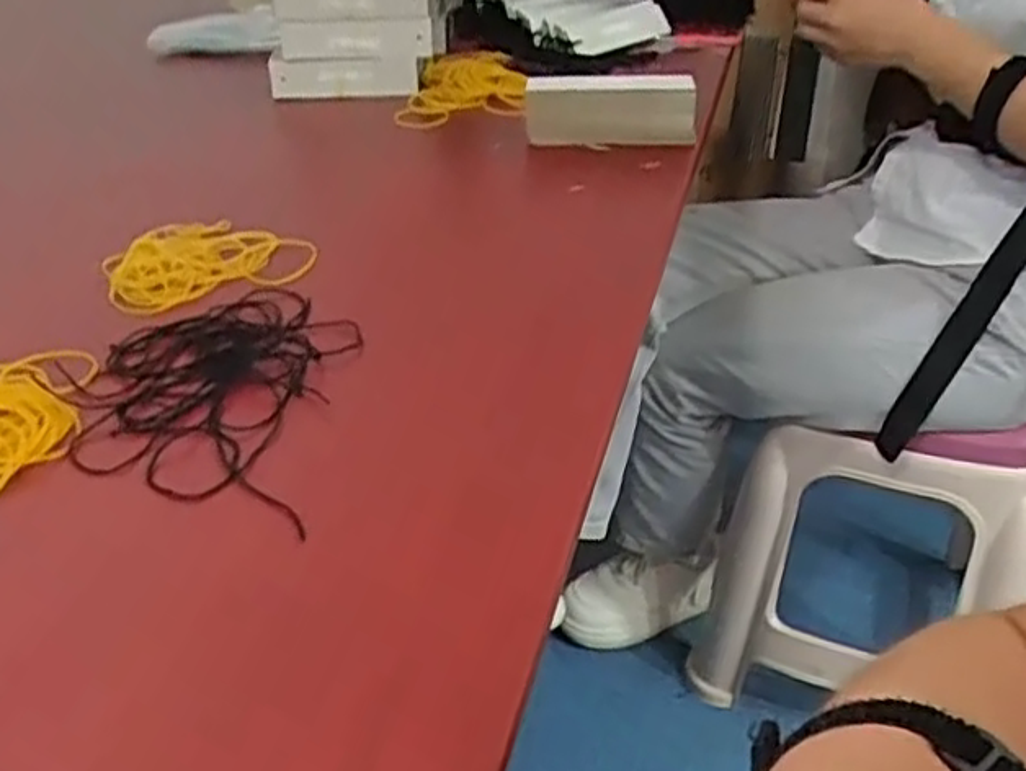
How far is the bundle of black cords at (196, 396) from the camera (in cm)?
47.6
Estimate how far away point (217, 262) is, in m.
0.578
